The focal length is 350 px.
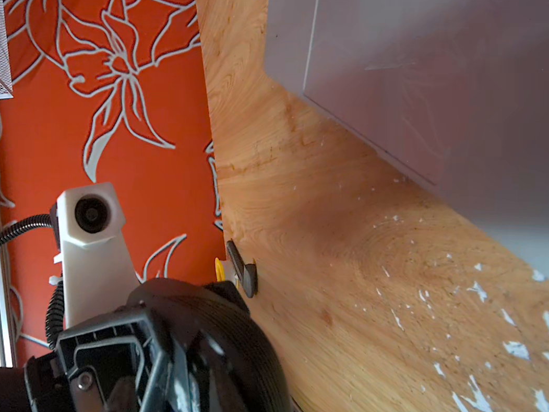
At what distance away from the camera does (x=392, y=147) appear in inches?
8.49

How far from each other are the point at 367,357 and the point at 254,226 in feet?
0.76

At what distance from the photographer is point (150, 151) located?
64.4cm

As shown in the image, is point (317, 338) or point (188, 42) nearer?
point (317, 338)

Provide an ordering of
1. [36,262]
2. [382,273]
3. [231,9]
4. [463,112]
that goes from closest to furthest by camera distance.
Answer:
[463,112] → [382,273] → [231,9] → [36,262]

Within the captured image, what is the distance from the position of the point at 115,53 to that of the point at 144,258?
0.38 m

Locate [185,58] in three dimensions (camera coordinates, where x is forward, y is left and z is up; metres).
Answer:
(0.668, 0.177, 0.274)

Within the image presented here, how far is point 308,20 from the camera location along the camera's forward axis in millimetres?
272

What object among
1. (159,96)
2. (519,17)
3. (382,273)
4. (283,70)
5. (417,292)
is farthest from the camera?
(159,96)

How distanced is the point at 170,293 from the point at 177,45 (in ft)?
2.12

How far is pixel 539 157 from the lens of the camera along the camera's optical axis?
0.15 m

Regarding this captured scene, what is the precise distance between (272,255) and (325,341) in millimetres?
121

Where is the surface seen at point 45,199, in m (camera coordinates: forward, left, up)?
(0.568, 0.423, 0.011)

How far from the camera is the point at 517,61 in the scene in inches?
6.03

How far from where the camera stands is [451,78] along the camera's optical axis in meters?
0.18

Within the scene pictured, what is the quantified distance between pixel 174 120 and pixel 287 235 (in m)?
0.39

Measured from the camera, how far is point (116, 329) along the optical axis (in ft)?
0.41

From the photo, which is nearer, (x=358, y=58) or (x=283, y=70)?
(x=358, y=58)

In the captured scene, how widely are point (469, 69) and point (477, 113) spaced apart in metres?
0.02

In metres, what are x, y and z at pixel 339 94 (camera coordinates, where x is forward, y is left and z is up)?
(0.251, -0.039, 0.069)

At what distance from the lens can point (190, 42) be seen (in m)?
0.67

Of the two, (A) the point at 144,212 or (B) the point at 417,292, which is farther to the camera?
(A) the point at 144,212

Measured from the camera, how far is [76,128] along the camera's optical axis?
1.937ft
